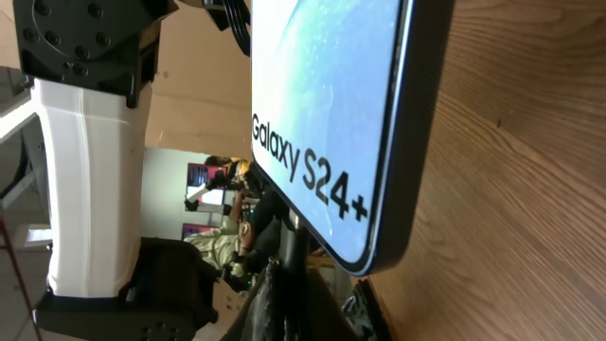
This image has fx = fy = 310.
measured fingertip distance to the phone at (347, 56): 2.7 inches
